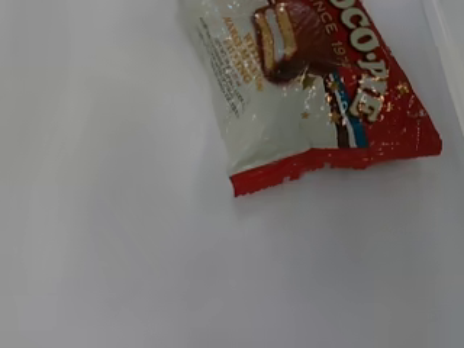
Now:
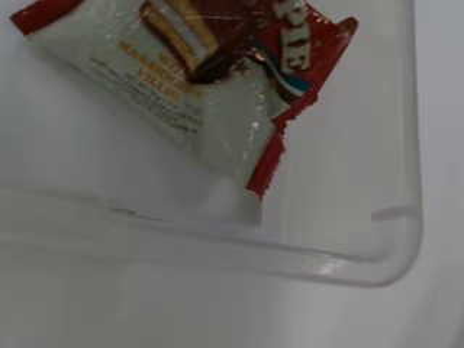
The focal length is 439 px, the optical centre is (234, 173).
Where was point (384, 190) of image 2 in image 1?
out of view
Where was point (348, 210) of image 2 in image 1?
out of view
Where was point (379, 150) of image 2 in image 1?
out of view
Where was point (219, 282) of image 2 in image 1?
out of view
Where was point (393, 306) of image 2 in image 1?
out of view
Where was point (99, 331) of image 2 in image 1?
out of view
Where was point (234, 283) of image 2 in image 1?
out of view
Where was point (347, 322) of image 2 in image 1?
out of view
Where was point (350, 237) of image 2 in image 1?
out of view
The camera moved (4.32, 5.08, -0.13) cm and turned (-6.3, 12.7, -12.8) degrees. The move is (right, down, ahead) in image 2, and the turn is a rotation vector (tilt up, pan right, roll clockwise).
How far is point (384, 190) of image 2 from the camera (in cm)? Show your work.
Same point in image 1: out of view, so can't triangulate
Depth by eye ≈ 40.1 cm
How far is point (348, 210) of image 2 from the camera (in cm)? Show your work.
Same point in image 1: out of view, so can't triangulate
Depth by eye ≈ 38.0 cm
